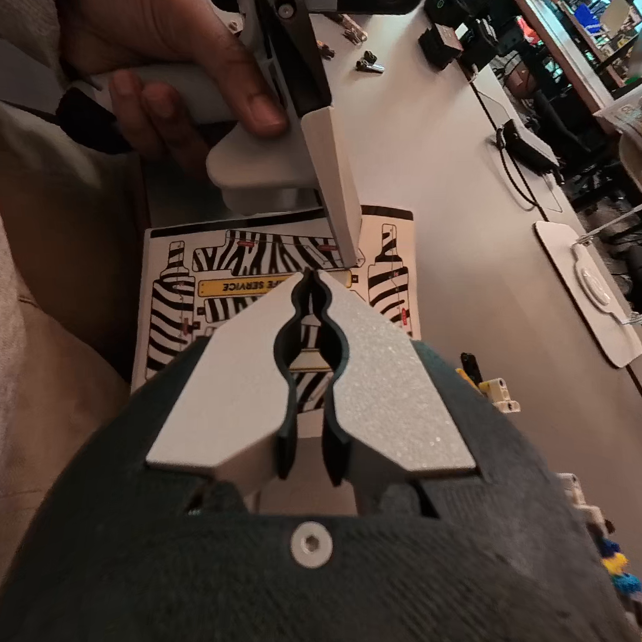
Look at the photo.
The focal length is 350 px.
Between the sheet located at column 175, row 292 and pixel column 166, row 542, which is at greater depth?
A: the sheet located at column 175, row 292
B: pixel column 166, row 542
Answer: A
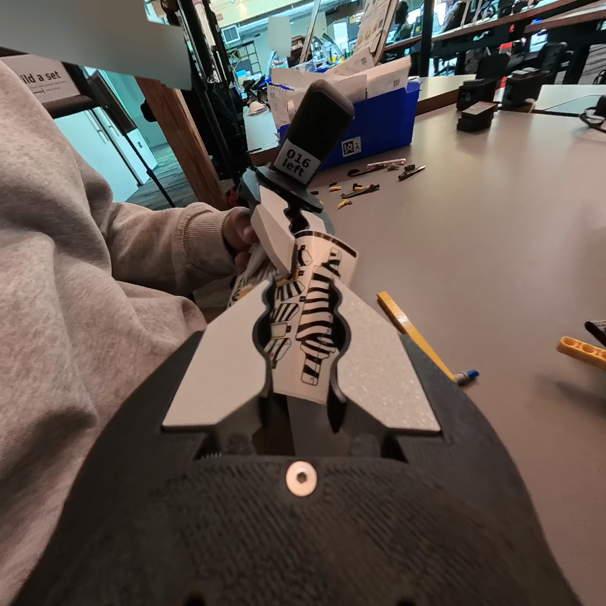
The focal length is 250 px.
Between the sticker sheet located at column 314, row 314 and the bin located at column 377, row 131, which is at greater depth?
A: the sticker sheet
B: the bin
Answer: B
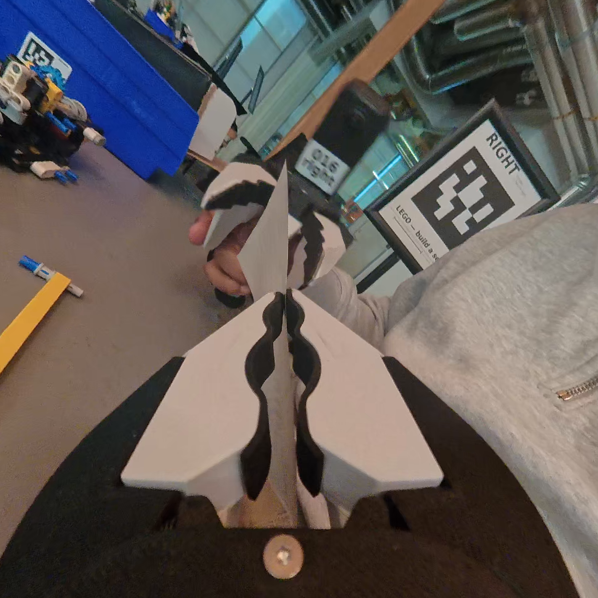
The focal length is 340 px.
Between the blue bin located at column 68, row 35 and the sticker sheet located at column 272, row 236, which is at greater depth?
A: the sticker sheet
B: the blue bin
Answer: B
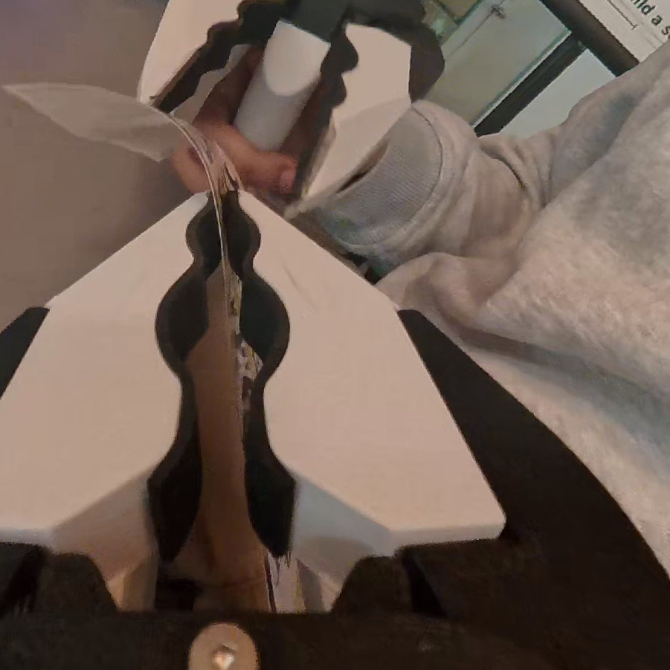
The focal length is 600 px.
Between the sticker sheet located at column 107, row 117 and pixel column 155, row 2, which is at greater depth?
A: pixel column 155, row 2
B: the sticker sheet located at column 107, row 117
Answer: A
